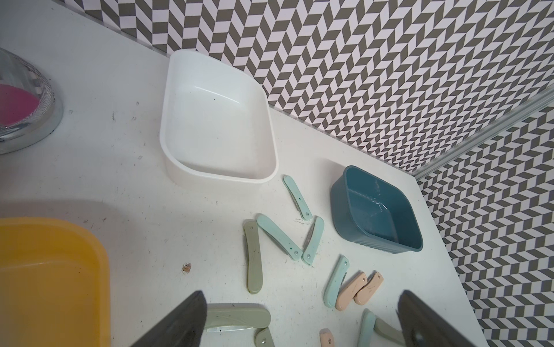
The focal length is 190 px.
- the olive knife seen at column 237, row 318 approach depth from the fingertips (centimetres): 8.7
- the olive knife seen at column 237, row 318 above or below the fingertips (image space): below
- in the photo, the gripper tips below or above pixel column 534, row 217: below
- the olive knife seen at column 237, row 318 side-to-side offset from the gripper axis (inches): left 2.9
